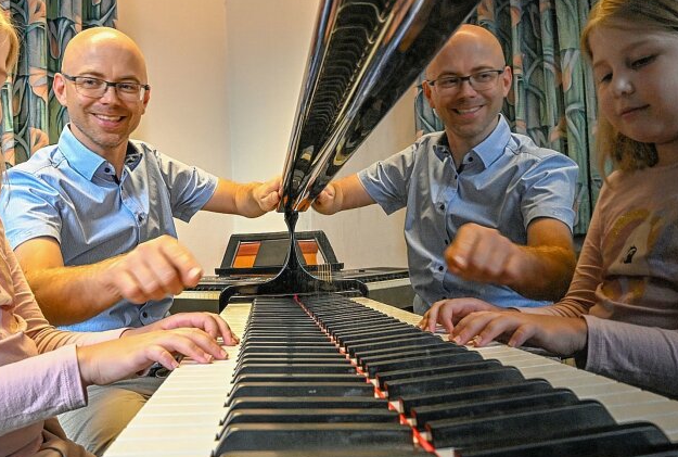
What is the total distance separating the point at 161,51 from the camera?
2218mm

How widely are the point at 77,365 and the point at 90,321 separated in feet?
2.30

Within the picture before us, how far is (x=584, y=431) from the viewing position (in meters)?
0.24

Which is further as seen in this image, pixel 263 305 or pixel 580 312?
pixel 263 305

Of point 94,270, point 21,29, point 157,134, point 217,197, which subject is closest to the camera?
point 94,270

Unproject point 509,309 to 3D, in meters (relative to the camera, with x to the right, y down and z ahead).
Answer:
(0.12, 0.06, 0.46)

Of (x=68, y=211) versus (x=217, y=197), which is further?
(x=217, y=197)

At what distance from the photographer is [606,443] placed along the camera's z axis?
220 millimetres

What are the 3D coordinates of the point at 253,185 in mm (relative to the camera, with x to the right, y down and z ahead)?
(-198, -99, 1446)

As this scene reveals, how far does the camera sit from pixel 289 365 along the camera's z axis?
42 centimetres

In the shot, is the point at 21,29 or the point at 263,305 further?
the point at 21,29

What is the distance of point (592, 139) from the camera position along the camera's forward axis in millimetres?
250

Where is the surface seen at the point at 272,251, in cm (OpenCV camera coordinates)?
(-16, 5, 150)

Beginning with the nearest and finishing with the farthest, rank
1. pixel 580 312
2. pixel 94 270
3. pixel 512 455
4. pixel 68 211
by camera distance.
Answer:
pixel 512 455 → pixel 580 312 → pixel 94 270 → pixel 68 211

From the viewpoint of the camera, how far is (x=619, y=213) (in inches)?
10.4

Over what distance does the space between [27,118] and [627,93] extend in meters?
1.77

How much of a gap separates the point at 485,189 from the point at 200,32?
6.57ft

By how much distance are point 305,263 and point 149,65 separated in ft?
4.05

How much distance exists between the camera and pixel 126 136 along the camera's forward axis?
1.21 metres

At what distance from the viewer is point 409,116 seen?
0.86m

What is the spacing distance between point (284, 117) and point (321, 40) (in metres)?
2.03

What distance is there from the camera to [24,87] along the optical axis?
170cm

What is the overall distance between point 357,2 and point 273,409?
0.19m
